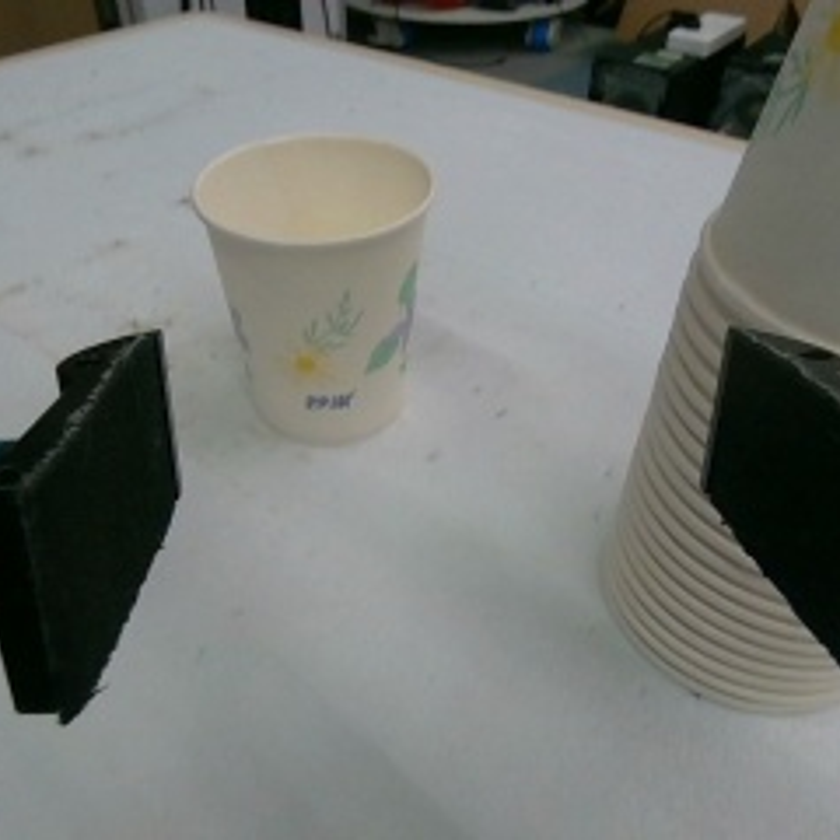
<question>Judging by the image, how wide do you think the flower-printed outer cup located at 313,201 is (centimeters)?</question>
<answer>About 5.5 cm.</answer>
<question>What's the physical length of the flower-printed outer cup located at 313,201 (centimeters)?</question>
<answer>close to 9.9 cm</answer>
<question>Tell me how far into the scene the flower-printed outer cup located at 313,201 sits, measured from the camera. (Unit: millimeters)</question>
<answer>It's about 253 mm away.</answer>
